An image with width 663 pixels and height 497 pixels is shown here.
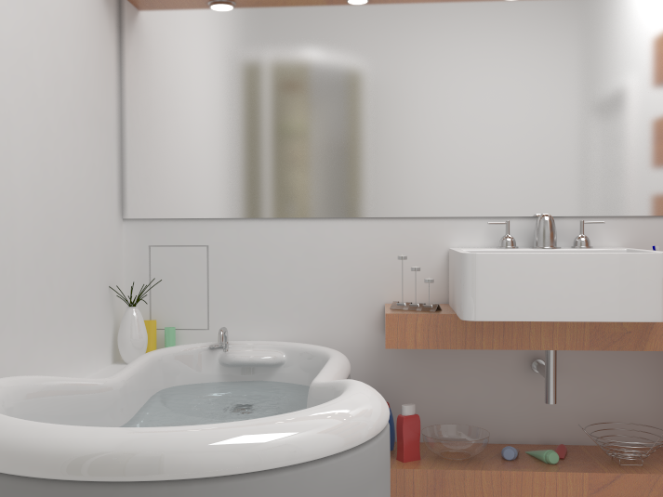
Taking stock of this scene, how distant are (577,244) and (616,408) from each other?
65 centimetres

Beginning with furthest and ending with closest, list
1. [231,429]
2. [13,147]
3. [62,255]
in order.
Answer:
[62,255] → [13,147] → [231,429]

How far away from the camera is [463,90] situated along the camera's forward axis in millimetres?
3150

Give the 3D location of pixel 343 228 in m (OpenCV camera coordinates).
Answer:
(0.05, -0.08, 3.20)

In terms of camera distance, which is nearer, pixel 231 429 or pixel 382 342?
pixel 231 429

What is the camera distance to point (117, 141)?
3187mm

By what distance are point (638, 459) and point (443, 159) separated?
1.28 metres

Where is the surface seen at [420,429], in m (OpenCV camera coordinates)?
(0.35, 0.70, 3.21)

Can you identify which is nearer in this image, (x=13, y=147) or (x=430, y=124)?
(x=13, y=147)

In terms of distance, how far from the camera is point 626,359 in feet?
10.3

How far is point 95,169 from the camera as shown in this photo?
9.63 ft

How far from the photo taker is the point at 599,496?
9.25 feet

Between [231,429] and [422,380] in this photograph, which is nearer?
[231,429]

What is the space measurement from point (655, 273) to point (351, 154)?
119 cm

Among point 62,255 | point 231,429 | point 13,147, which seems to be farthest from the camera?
point 62,255

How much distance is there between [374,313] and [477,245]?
0.47 meters

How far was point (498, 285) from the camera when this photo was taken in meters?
2.63

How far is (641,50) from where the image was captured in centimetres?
311

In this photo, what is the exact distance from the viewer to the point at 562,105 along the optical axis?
313 centimetres

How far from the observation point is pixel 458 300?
2.74m

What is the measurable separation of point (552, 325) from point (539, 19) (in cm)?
117

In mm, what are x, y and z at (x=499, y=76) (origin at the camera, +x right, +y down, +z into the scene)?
(637, -651, 3142)

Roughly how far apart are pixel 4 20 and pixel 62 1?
0.45m
